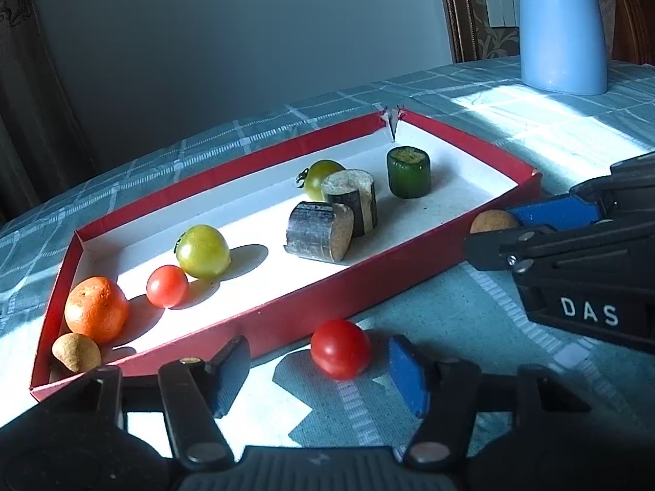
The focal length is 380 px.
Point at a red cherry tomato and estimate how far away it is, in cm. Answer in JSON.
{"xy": [339, 345], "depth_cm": 15.6}
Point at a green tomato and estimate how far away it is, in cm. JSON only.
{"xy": [202, 251], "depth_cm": 22.6}
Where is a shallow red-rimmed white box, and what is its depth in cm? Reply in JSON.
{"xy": [282, 301], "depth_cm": 16.4}
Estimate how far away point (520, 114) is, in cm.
37.4
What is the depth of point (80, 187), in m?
0.534
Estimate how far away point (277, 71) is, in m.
1.045
